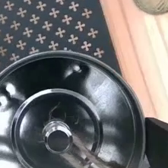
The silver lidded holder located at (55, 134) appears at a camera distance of 10.4 centimeters.
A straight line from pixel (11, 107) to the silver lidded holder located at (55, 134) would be 2.3 centimeters long.
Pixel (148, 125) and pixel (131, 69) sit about 24.2 centimeters from each other.
